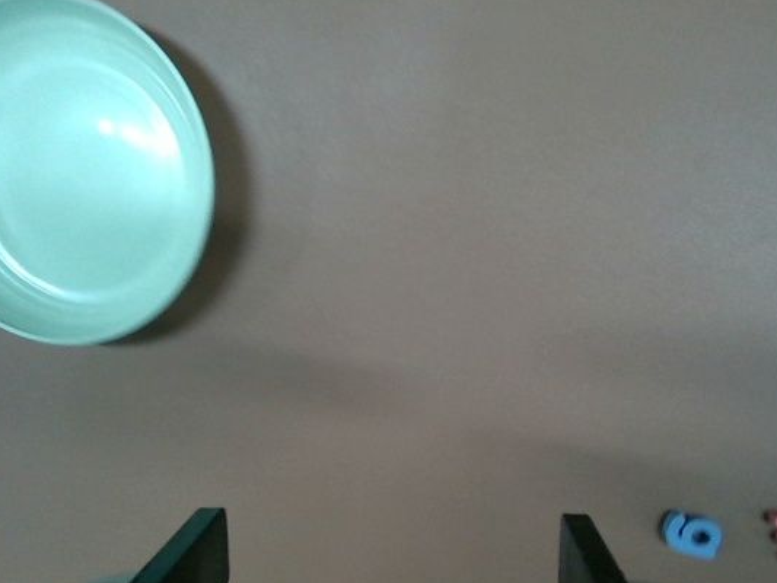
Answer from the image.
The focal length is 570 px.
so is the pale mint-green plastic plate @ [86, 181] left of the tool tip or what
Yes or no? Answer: yes
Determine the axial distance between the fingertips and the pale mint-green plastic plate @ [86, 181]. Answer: 190 millimetres
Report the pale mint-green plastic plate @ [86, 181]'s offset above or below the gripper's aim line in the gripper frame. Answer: up by 135 millimetres
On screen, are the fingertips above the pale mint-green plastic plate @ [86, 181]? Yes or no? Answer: no
